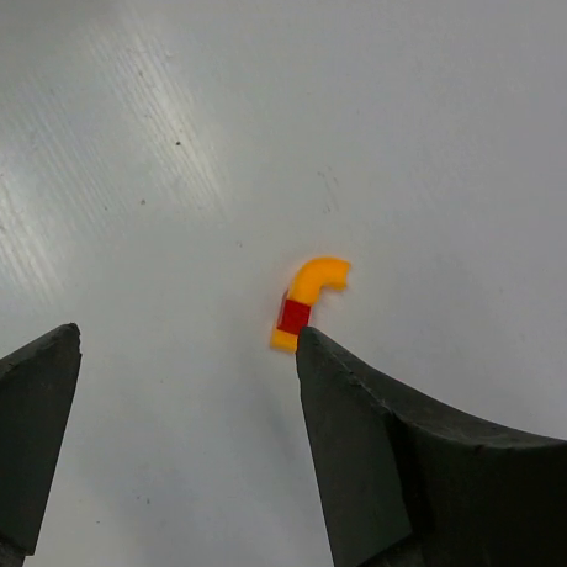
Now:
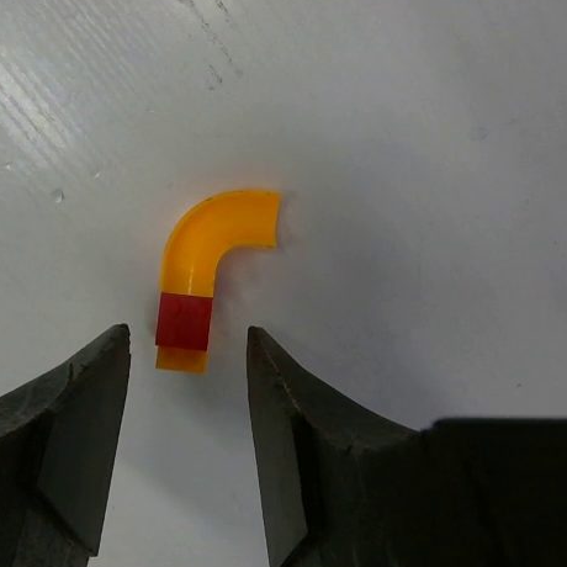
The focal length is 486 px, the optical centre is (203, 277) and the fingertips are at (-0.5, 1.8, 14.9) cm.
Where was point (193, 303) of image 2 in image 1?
[303, 307]
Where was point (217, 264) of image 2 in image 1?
[318, 290]
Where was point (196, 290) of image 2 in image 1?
[306, 300]
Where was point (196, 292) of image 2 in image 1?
[306, 301]
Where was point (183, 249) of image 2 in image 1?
[302, 279]
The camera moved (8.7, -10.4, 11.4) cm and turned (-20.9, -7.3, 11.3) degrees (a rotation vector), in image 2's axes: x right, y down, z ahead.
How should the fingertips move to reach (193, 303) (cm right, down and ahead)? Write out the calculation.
Same point in image 1: (303, 307)
Lens distortion: small
With the camera's turn undone = (303, 307) rotated by (20.9, 7.3, -11.3) degrees = (363, 94)
Shift in y = 94 - 303 = -209 px
Pixels from centre = 94 - 277 = -183 px
Depth = (focal length * move down - pixels from centre * move ahead) / shift = (486 * (-10.4) - (-183) * 11.4) / (-209) = (-5054.4 - (-2086.2)) / (-209) = -2968.2 / (-209) = 14.2 cm
Right of the camera = (x - centre x) * depth / focal length = (193 - 203) * 14.2 / 486 = -0.3 cm
Down from the camera = (y - centre y) * depth / focal length = (303 - 277) * 14.2 / 486 = 0.8 cm
Offset = (right, down, depth) - fingertips = (-0.3, 0.8, 14.2) - (-0.5, 1.8, 14.9) = (0.2, -1.0, -0.7) cm
Would closing now pinch that exact spot? maybe
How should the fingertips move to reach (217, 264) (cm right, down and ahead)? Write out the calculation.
Same point in image 1: (318, 290)
Lens distortion: small
With the camera's turn undone = (318, 290) rotated by (20.9, 7.3, -11.3) degrees = (378, 71)
Shift in y = 71 - 264 = -193 px
Pixels from centre = 71 - 277 = -206 px
Depth = (focal length * move down - pixels from centre * move ahead) / shift = (486 * (-10.4) - (-206) * 11.4) / (-193) = (-5054.4 - (-2348.4)) / (-193) = -2706 / (-193) = 14.0 cm
Right of the camera = (x - centre x) * depth / focal length = (217 - 203) * 14.0 / 486 = 0.4 cm
Down from the camera = (y - centre y) * depth / focal length = (264 - 277) * 14.0 / 486 = -0.4 cm
Offset = (right, down, depth) - fingertips = (0.4, -0.4, 14.0) - (-0.5, 1.8, 14.9) = (0.9, -2.2, -0.9) cm
Would closing now pinch that exact spot? no
